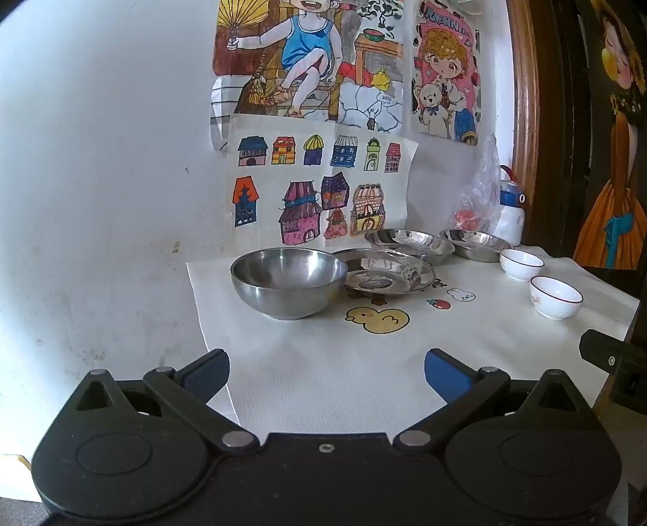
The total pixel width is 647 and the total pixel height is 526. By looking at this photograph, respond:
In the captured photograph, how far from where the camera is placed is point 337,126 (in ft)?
1.578

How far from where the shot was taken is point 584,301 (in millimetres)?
369

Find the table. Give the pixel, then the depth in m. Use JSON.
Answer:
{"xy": [323, 364], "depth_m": 0.252}

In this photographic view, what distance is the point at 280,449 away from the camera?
2.21 inches

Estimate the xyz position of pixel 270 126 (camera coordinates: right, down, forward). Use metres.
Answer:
(-0.089, -0.241, 0.432)

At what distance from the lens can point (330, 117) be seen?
18.57 inches

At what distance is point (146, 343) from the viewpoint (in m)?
0.457

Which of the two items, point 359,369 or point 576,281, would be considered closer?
point 359,369

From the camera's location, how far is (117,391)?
2.71 inches

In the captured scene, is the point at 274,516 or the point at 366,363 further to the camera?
the point at 366,363

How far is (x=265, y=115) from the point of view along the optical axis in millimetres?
422

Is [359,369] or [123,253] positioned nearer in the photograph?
[359,369]

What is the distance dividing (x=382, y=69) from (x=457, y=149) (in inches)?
11.08

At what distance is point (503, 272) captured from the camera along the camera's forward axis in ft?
1.576

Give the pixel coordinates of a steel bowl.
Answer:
(288,281)

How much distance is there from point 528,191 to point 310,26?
65.0 centimetres

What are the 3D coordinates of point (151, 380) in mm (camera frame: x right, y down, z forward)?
(-55, 32, 79)

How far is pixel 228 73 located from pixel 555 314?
576 mm

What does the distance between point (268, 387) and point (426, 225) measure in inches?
22.31

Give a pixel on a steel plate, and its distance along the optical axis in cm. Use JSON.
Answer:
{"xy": [389, 274], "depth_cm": 44.6}
